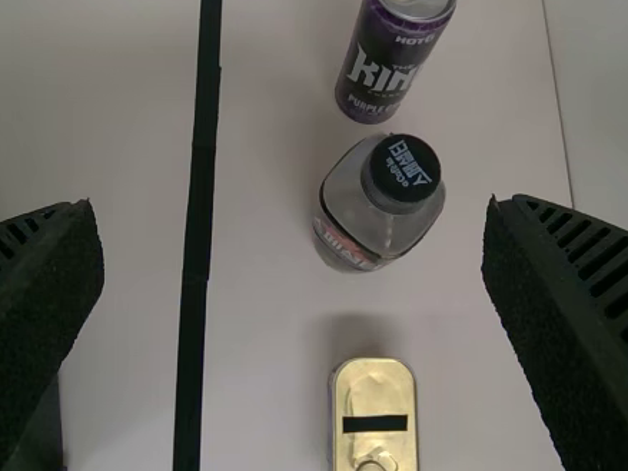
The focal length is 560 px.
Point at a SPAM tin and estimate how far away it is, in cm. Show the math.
Pixel: (375, 444)
Edges: (331, 440), (418, 440)
Apparent span = 418 − 331 = 87 px
Actual span ≈ 5.6 cm
Depth = focal length × actual span ÷ apparent span = 560 × 5.6 ÷ 87 = 36.0 cm
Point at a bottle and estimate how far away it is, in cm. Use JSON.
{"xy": [381, 202], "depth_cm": 29.0}
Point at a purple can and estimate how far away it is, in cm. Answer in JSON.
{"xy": [396, 37], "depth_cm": 35.0}
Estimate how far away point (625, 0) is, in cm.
42.3
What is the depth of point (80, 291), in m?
0.106
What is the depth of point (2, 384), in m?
0.078
